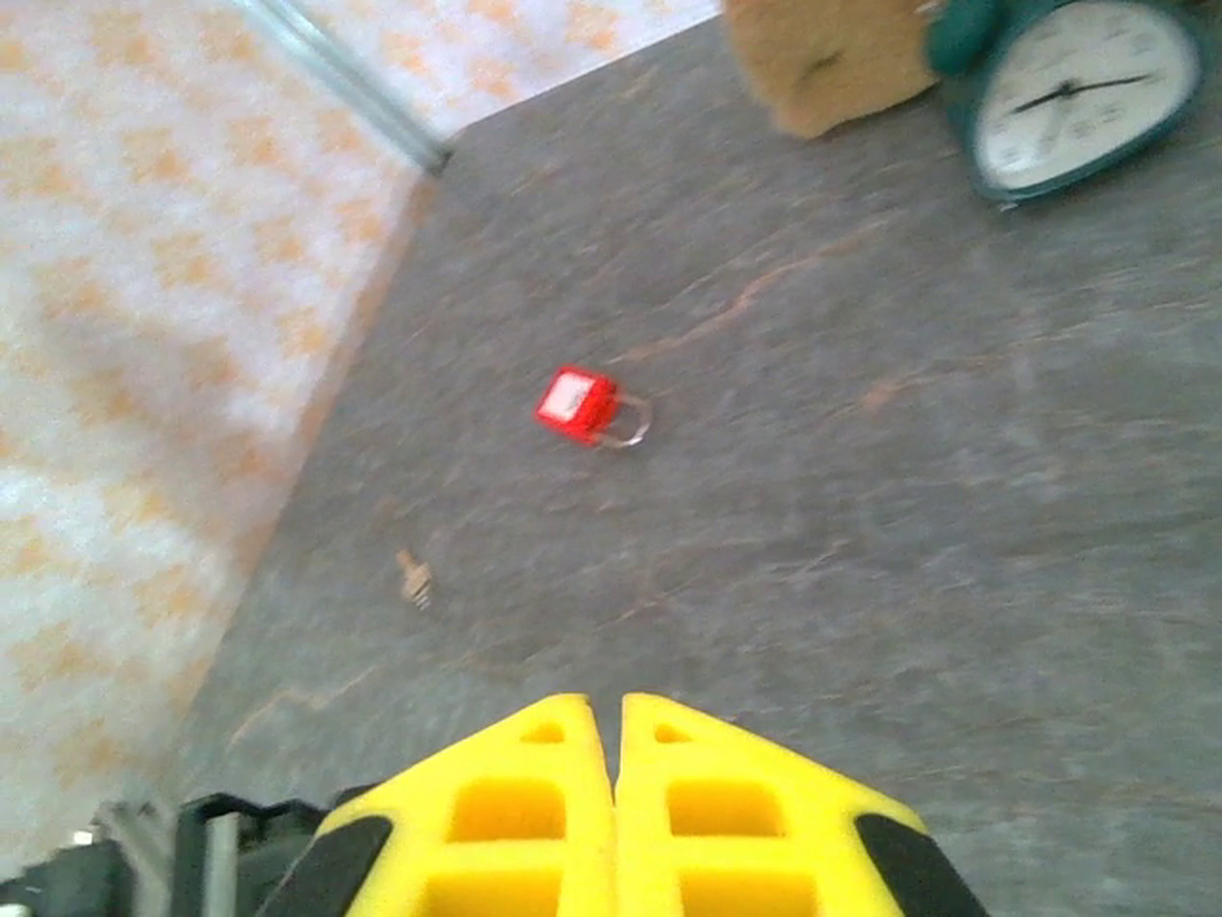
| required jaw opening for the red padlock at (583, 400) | 4.2 centimeters. |
